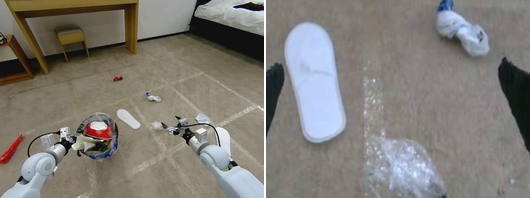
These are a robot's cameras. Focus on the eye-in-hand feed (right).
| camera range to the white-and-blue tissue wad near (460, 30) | 644 millimeters. |
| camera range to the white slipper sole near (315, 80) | 574 millimeters. |
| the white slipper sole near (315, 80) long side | 277 millimeters. |
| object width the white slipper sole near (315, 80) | 98 millimeters. |
